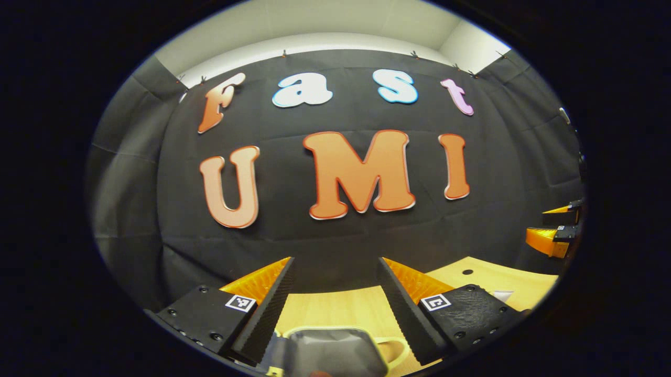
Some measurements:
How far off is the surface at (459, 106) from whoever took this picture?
64.0 centimetres or so.
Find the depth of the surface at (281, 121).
Looks like 56.2 centimetres.
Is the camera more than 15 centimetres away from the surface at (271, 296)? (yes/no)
No.
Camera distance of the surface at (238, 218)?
I'd say 54.3 centimetres.
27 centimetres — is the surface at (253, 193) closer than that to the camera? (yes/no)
No.
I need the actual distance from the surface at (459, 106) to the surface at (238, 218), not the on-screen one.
Just about 127.2 centimetres.
